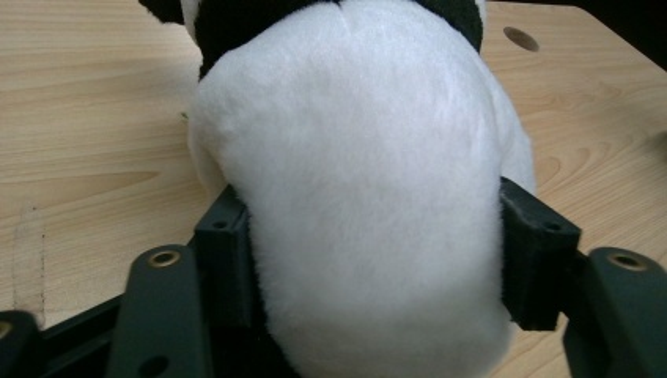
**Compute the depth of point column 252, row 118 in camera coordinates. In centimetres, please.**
7.0 centimetres.

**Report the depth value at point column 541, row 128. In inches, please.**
11.9 inches.

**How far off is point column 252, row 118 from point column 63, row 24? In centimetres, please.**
22.7 centimetres.

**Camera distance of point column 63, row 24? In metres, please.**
0.213 metres.

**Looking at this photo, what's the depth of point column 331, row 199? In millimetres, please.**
66 millimetres.

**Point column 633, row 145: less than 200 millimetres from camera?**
Nope.

